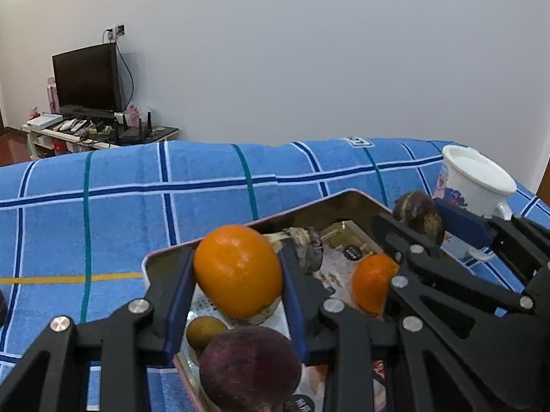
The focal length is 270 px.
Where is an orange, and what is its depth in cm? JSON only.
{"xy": [238, 271], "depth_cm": 9.6}
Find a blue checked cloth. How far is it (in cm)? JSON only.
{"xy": [64, 231], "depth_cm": 20.9}
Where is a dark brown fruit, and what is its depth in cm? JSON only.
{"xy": [415, 209], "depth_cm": 13.1}
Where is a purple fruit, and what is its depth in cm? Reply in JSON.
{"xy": [249, 366], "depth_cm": 10.2}
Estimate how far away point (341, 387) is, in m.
0.045
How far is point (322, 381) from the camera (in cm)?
12.9
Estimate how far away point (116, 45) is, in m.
1.336
